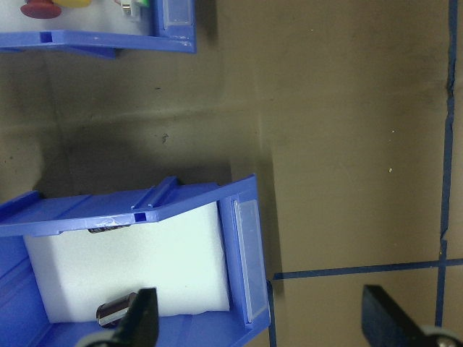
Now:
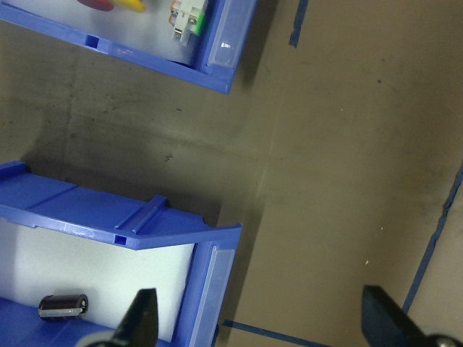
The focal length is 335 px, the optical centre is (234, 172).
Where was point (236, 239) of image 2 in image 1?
[253, 189]
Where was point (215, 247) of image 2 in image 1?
[236, 201]
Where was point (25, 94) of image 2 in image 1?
[14, 126]
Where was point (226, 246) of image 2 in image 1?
[246, 197]
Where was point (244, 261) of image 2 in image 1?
[272, 211]
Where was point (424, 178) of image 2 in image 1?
[417, 66]
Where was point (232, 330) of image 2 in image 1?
[284, 281]
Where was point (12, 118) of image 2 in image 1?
[11, 153]
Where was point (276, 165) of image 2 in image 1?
[269, 107]
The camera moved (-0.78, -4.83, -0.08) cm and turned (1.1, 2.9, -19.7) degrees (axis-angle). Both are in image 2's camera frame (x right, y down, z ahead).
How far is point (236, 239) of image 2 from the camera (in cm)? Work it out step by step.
In image 1: (253, 189)
Lens distortion: small
Without the rotation = (253, 189) rotated by (-1.1, -2.9, 19.7) degrees = (228, 198)
Parallax in y = 198 - 239 = -41 px
Pixels from centre = 198 - 172 = 26 px
Depth = (focal length * move down - pixels from centre * move ahead) / parallax = (335 * (-4.83) - 26 * (-0.08)) / (-41) = (-1618.05 - (-2.08)) / (-41) = -1615.97 / (-41) = 39.4 cm
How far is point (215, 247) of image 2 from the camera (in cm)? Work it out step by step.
In image 1: (236, 201)
Lens distortion: small
Without the rotation = (236, 201) rotated by (-1.1, -2.9, 19.7) degrees = (208, 204)
Parallax in y = 204 - 247 = -43 px
Pixels from centre = 204 - 172 = 32 px
Depth = (focal length * move down - pixels from centre * move ahead) / parallax = (335 * (-4.83) - 32 * (-0.08)) / (-43) = (-1618.05 - (-2.56)) / (-43) = -1615.49 / (-43) = 37.6 cm
